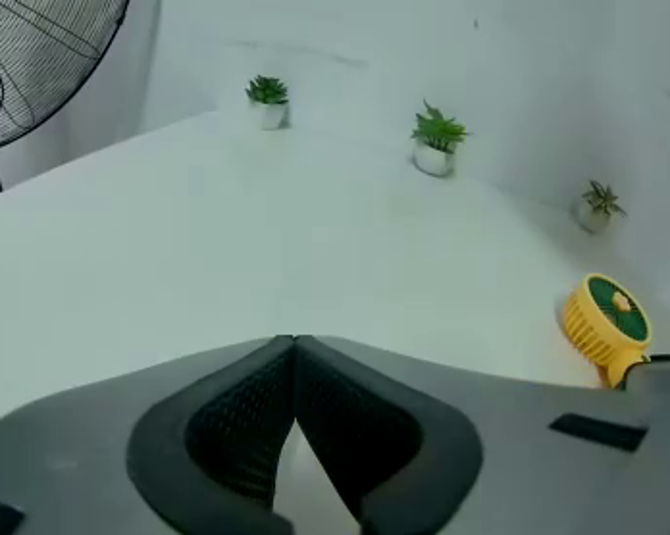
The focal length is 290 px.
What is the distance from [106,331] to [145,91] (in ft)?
1.884

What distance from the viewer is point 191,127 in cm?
35.4

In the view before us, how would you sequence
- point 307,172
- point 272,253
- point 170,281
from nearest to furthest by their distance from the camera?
point 170,281 → point 272,253 → point 307,172

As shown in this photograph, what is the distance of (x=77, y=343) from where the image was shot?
0.108 metres

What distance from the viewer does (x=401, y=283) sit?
220 mm

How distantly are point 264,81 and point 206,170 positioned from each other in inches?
8.44

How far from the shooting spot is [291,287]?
0.185 metres

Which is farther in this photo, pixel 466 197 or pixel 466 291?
pixel 466 197

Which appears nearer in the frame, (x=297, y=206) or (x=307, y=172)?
(x=297, y=206)

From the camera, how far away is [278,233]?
22.4 cm

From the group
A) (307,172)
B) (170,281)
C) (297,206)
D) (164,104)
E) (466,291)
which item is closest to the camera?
(170,281)

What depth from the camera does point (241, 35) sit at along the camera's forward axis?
1.225ft

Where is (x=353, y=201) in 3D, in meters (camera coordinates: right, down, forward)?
(0.021, -0.070, 0.307)

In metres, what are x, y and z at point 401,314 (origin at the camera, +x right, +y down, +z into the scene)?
(0.043, 0.031, 0.195)

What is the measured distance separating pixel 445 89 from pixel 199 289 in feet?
1.528

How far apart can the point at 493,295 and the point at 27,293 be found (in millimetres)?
323

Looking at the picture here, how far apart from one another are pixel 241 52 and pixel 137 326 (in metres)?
0.483

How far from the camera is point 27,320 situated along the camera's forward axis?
0.331 feet

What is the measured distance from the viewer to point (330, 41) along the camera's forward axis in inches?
14.76

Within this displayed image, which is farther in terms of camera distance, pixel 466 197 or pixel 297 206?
pixel 466 197

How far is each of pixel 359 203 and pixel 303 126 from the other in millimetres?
251

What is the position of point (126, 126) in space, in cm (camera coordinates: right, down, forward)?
(-46.4, -29.9, 48.9)

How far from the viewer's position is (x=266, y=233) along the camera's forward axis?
22.0 cm
